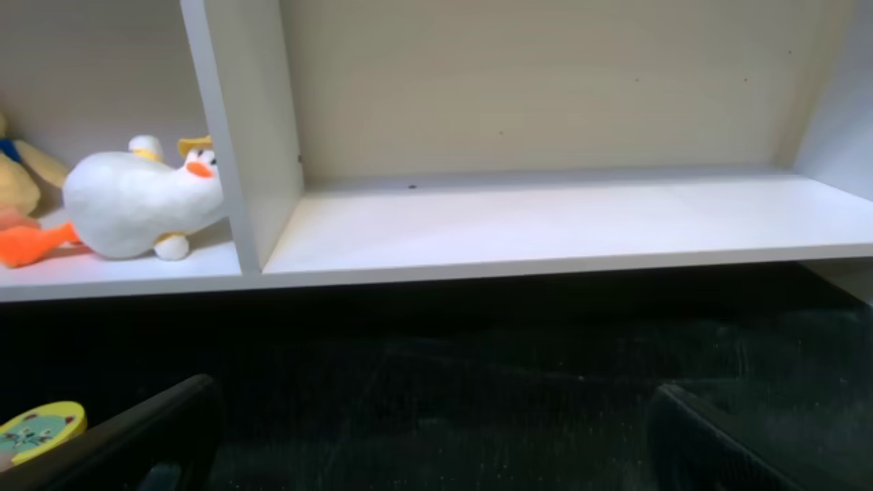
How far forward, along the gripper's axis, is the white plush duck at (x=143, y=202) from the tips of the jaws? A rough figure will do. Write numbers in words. twenty centimetres
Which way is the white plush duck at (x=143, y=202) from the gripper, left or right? left
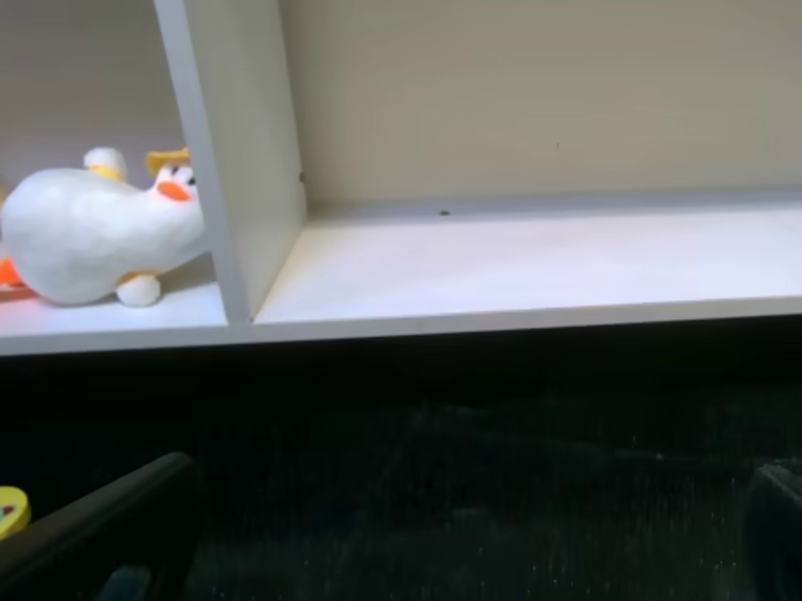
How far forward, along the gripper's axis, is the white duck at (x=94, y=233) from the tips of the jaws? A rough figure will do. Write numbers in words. twenty centimetres
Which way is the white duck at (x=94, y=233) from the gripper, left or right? left
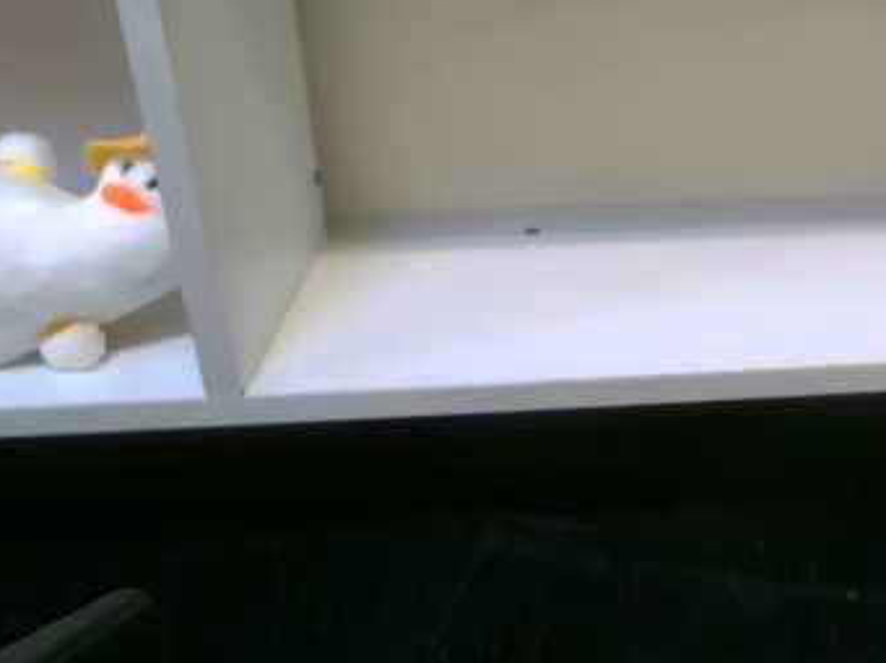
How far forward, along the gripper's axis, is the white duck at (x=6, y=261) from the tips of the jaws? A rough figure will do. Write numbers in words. twenty centimetres
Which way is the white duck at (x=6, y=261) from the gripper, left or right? left
